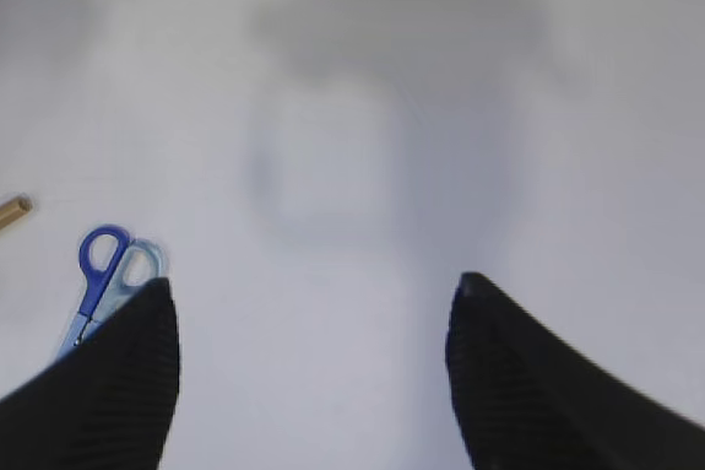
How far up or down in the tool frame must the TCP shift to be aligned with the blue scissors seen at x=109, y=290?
down 150mm
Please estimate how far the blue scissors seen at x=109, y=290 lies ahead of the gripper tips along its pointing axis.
210mm
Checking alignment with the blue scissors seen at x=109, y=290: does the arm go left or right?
left
